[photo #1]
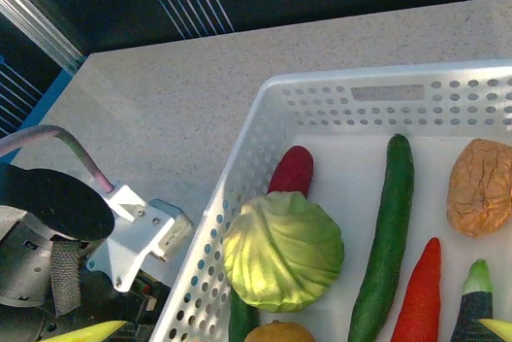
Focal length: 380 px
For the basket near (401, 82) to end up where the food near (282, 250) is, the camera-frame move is 10.5 centimeters to the left, 14.2 centimeters down and 5.7 centimeters back.
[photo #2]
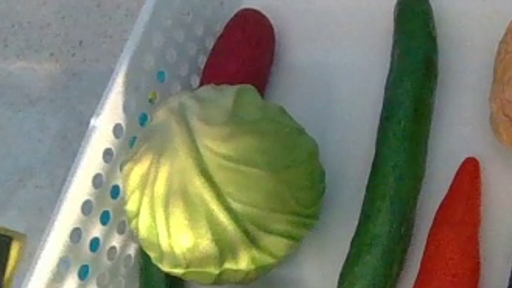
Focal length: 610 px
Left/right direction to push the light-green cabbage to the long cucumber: right.
